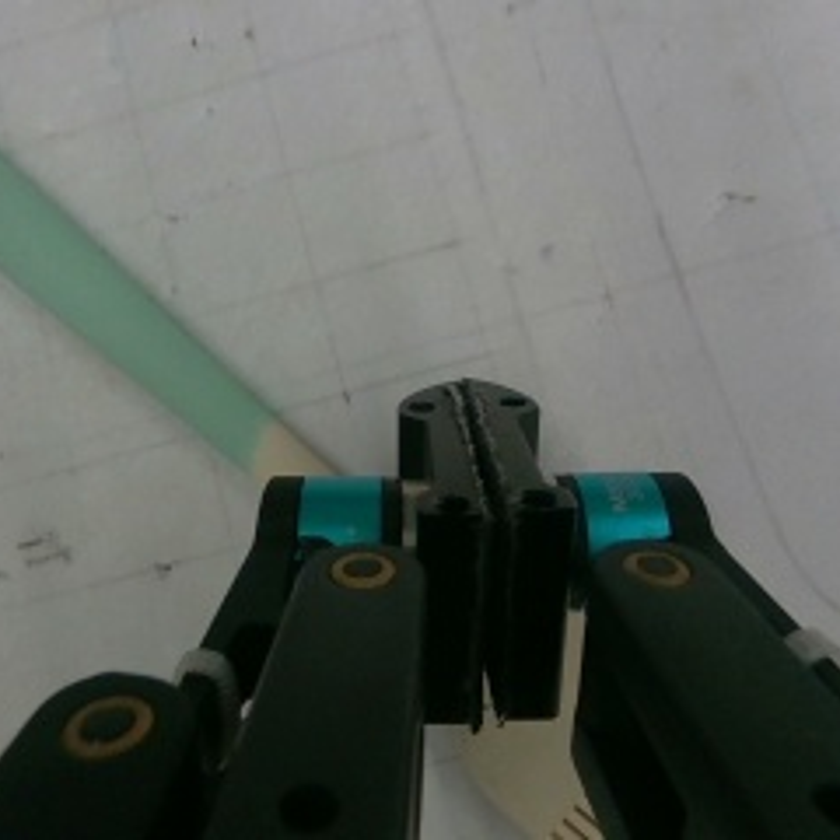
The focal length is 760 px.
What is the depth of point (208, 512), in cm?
12.3
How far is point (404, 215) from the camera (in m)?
0.125
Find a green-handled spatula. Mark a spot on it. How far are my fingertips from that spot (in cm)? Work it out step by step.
Where the fingertips would meet: pixel (442, 462), depth ≈ 11.2 cm
Green-handled spatula: pixel (40, 267), depth ≈ 12.4 cm
Ahead = object depth − fingertip depth = 12.4 − 11.2 = 1.2 cm
Right of the fingertips ≈ -6.5 cm
Down from the fingertips ≈ -3.1 cm
Straight-line distance = √(ahead² + right² + down²) = √(1.2² + (-6.5)² + (-3.1)²) = 7.3 cm
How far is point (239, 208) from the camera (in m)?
0.128
